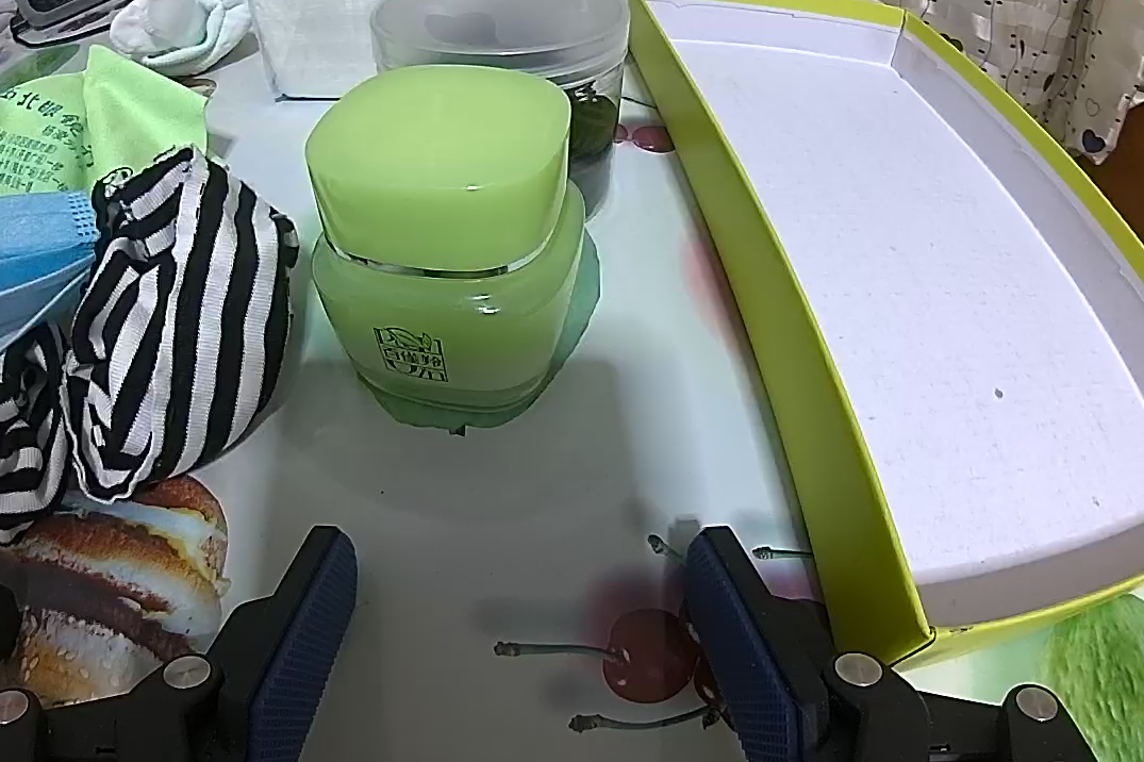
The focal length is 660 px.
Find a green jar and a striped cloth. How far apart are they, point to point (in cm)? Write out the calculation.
Green jar: at (445, 260), depth: about 11.0 cm
Striped cloth: at (179, 328), depth: about 12.2 cm
Gap across the image: about 5.8 cm
Depth gap = 12.2 - 11.0 = 1.2 cm
Total distance = sqrt(gap across the image^2 + depth gap^2) = sqrt(5.8^2 + 1.2^2) = 5.9 cm
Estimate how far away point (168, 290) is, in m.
0.123
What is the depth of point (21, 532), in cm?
12.3
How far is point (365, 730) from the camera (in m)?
0.103
